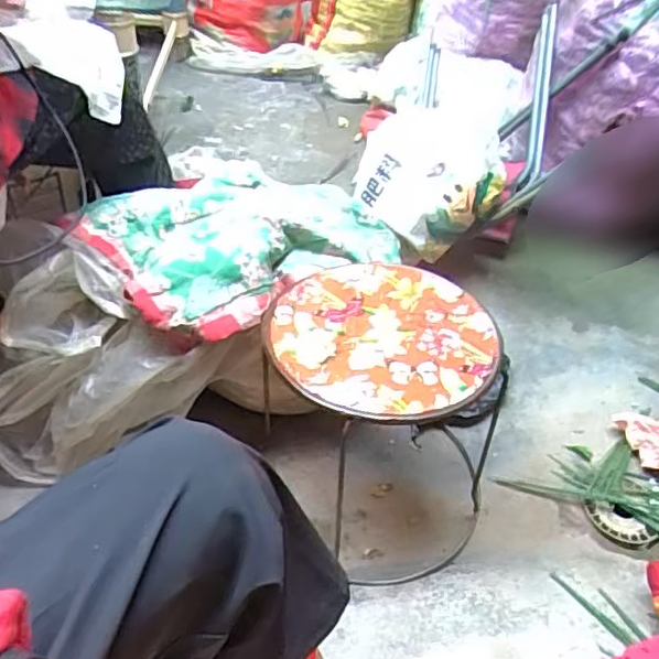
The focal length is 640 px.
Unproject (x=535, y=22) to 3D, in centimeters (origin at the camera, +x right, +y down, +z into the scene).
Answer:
(45.1, -67.4, 141.4)

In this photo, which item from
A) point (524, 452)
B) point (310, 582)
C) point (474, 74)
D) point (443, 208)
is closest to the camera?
point (310, 582)

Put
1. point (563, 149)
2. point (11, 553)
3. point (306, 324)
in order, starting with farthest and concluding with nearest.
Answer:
point (563, 149) > point (306, 324) > point (11, 553)

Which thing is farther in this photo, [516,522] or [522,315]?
[522,315]

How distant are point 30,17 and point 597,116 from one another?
1014 mm

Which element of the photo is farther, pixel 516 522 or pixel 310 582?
pixel 516 522

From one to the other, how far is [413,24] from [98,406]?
143.2cm

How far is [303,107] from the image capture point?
1744 mm

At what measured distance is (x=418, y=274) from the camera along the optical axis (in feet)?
2.807

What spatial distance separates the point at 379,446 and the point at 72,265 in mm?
529

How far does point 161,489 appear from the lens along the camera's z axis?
34.9 centimetres

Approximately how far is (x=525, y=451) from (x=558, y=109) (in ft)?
2.269

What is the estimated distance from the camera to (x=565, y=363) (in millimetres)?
1170

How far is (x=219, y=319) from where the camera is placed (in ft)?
2.631

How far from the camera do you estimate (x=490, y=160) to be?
117.3cm

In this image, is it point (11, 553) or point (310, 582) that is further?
point (310, 582)

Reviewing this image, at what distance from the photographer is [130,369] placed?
32.34 inches

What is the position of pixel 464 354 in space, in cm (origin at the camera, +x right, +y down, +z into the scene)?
(15.9, 2.9, 75.7)

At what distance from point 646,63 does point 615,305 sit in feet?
1.444

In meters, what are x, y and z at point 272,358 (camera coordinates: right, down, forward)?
(-0.067, 0.034, 0.759)

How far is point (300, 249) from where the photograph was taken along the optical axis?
921 mm

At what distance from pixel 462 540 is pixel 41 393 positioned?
0.631 meters

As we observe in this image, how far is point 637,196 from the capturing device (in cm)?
140.1
